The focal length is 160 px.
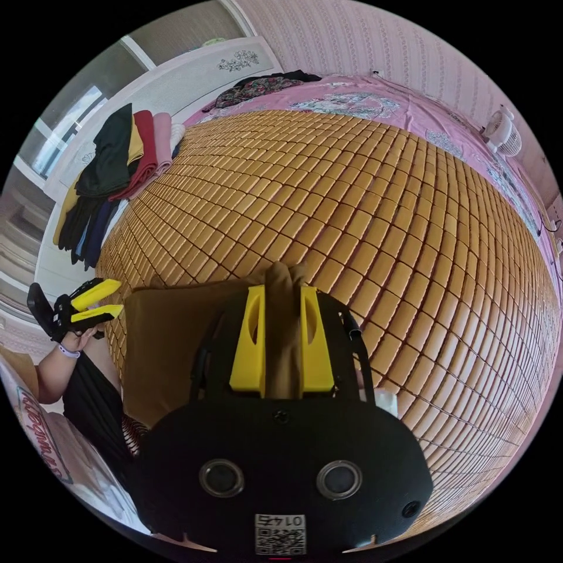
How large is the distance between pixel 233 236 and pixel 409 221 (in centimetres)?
22.0

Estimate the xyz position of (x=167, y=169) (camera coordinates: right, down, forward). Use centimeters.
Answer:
(-35.0, -35.6, 34.7)

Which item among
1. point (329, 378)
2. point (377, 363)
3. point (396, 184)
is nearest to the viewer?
point (329, 378)

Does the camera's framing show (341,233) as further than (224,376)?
Yes

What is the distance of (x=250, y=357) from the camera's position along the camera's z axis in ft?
0.224

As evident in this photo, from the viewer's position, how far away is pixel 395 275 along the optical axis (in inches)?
5.64

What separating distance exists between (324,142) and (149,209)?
417mm

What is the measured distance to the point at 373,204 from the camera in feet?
0.546

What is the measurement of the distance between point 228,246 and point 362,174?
0.687ft

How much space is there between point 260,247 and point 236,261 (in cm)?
3.4

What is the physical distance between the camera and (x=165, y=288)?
204 mm

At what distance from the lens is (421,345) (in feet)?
0.387

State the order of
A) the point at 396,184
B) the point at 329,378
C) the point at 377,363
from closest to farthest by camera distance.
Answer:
the point at 329,378 < the point at 377,363 < the point at 396,184

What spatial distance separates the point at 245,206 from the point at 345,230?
0.459 feet

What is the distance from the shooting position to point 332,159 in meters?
0.200

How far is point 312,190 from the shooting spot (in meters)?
0.193

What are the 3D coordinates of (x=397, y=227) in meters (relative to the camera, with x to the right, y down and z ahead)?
(0.130, -0.068, 0.153)

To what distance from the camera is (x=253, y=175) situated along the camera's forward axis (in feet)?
0.748

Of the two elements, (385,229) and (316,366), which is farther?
(385,229)

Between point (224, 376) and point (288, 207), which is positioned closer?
point (224, 376)

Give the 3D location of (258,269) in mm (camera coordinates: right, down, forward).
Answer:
(-28, -20, 183)

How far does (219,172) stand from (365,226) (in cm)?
27.6

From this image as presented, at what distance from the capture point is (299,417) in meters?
0.043
